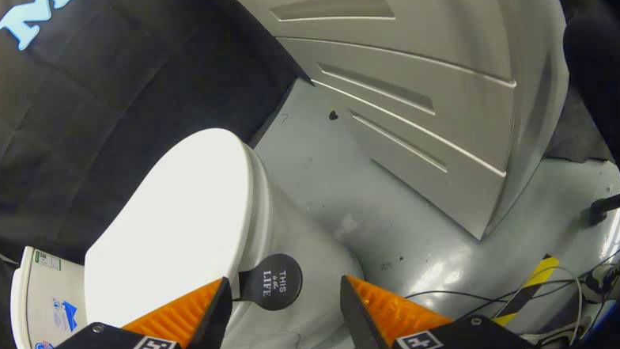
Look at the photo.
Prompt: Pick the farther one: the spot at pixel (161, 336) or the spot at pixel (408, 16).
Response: the spot at pixel (408, 16)

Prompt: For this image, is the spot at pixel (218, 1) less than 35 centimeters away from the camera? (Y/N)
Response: N

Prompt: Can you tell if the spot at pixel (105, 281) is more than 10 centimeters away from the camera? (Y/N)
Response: Y

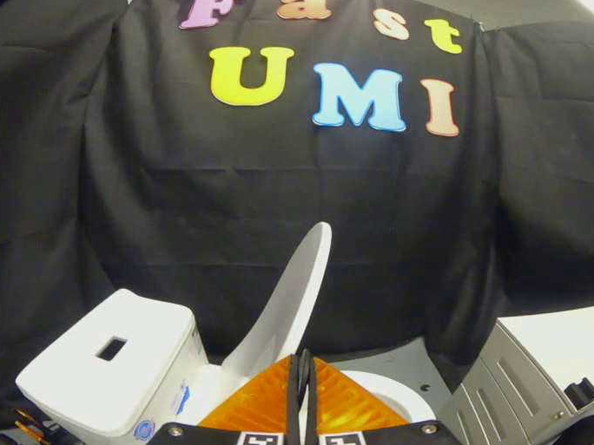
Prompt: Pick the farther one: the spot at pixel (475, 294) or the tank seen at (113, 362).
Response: the spot at pixel (475, 294)

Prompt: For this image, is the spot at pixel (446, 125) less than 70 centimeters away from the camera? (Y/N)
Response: N

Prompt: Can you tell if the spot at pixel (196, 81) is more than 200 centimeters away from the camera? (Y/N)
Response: N

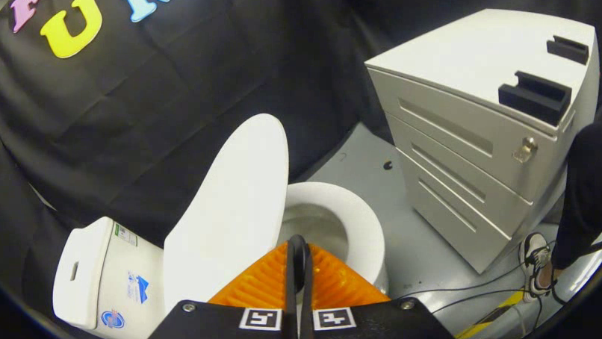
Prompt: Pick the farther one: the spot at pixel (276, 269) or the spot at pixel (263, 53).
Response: the spot at pixel (263, 53)

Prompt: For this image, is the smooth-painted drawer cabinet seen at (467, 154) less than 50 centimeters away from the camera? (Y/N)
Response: Y

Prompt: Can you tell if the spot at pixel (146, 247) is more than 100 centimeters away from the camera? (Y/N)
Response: N

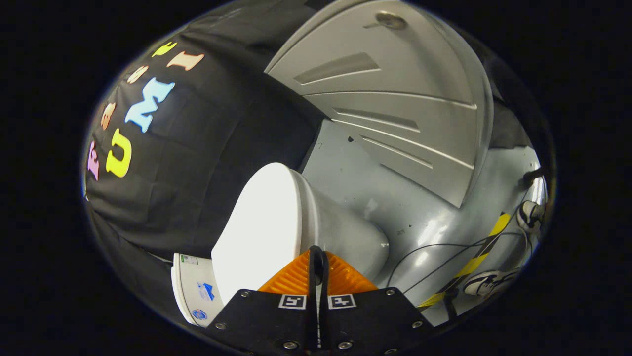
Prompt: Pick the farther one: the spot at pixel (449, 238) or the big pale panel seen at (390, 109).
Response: the spot at pixel (449, 238)

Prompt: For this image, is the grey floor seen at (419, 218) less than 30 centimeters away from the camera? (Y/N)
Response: N

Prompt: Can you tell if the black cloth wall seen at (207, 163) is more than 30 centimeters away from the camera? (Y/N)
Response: Y

